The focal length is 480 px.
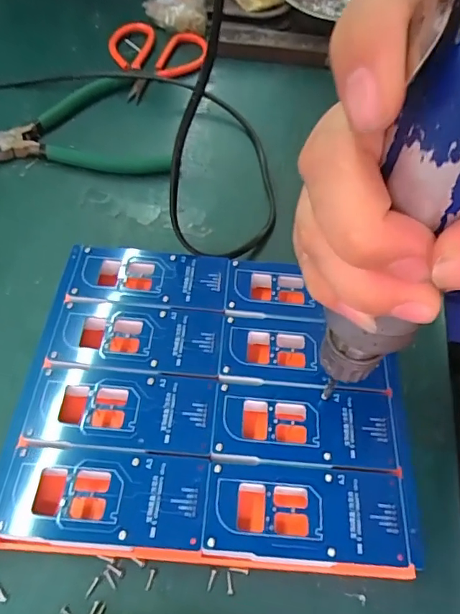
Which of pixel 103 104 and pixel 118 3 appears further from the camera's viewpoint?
pixel 118 3

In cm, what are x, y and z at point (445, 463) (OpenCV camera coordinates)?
(11.1, 8.0, 24.7)

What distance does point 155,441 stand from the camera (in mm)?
230

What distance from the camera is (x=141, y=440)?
0.23 m

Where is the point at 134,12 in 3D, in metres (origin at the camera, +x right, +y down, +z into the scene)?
(-0.099, -0.307, 0.503)

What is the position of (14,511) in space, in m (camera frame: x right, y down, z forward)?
(-0.092, 0.087, 0.210)

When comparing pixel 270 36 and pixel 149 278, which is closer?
pixel 149 278

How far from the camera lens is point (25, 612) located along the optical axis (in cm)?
20.7

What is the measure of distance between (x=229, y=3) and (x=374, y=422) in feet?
1.54

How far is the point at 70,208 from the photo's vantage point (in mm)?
343

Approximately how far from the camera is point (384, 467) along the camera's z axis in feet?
0.75

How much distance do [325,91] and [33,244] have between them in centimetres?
29.9

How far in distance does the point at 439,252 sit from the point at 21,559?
21.3 centimetres

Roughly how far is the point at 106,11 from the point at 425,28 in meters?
0.52

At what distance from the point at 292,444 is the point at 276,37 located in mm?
400

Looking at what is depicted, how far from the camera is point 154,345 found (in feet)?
0.85

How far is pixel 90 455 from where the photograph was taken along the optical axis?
22.4 cm

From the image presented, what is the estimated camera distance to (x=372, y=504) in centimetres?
21.8

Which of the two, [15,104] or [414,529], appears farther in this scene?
[15,104]

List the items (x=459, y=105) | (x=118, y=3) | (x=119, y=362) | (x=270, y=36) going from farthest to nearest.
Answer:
(x=118, y=3) → (x=270, y=36) → (x=119, y=362) → (x=459, y=105)

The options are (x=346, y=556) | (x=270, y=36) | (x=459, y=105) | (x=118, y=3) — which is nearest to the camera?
(x=459, y=105)

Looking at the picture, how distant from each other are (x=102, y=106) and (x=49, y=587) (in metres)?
0.35

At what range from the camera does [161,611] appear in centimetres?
20.8
